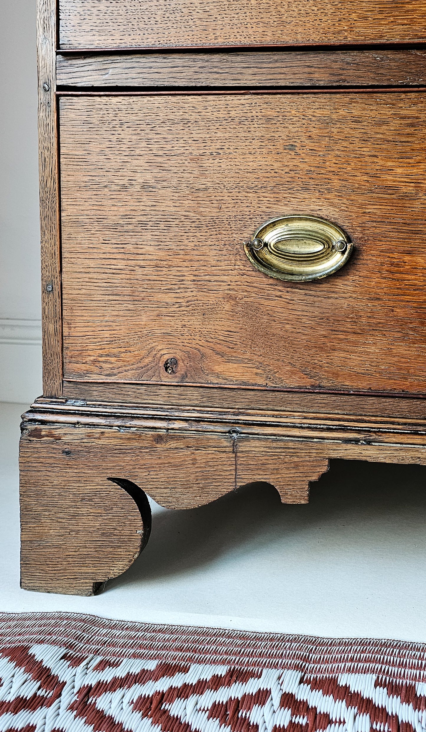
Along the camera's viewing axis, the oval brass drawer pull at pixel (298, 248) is eight hundred thirty millimetres out.
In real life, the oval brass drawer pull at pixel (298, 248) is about ninety millimetres long.
